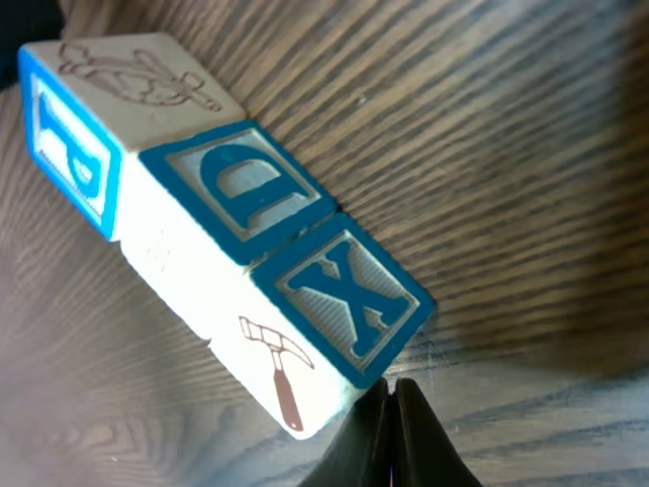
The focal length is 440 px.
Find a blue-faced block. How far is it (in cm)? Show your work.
Location: (331, 279)
Edges: (293, 242), (400, 349)
Size in pixels = √((400 − 293)² + (349 − 242)²) = 151 px
Actual size ≈ 2.9 cm
Distance from the camera = focal length × actual size ÷ size in pixels = 440 × 2.9 ÷ 151 = 8.5 cm
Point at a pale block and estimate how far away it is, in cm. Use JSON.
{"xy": [121, 95], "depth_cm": 8.4}
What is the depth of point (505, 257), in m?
0.083
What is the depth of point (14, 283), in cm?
26.3
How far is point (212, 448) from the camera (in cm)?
21.1
